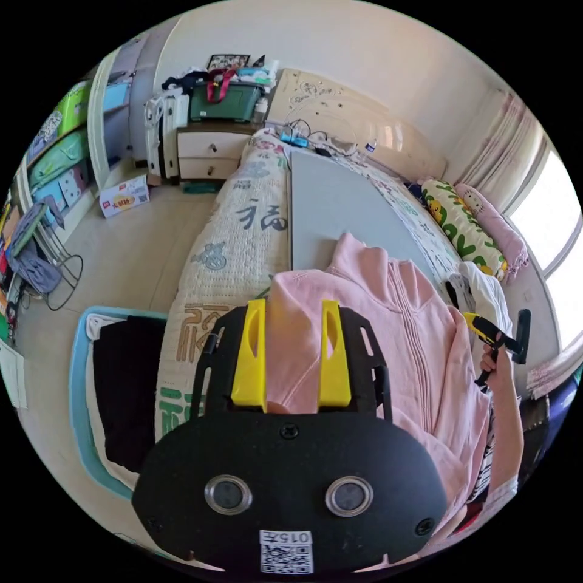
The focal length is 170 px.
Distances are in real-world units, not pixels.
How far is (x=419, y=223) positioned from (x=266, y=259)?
3.256 ft

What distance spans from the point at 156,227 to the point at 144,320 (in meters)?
0.960

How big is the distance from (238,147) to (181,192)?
642 millimetres

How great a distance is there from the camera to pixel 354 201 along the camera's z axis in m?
0.569

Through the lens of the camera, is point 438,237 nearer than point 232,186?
No

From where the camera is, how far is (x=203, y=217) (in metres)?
1.040

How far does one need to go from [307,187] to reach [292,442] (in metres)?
0.624

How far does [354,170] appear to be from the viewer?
0.914 metres

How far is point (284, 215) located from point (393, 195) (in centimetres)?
98.3

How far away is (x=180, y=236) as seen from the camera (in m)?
0.923

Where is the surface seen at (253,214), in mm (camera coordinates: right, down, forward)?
(-101, -205, 386)

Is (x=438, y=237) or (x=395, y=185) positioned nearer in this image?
(x=438, y=237)

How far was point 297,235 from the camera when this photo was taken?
0.352 metres

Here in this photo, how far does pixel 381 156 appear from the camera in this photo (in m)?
1.361

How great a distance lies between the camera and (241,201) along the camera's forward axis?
40.7 cm

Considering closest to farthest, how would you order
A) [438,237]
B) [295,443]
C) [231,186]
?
[295,443], [231,186], [438,237]

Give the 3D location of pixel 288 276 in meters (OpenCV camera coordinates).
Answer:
(-0.008, -0.029, 0.235)

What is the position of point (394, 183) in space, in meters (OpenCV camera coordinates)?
(0.924, -1.049, 1.195)

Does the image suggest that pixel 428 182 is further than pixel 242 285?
Yes

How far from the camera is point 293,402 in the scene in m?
0.170

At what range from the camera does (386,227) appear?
537mm

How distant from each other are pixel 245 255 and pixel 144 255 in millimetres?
962

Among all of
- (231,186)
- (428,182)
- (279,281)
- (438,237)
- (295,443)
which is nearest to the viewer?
(295,443)
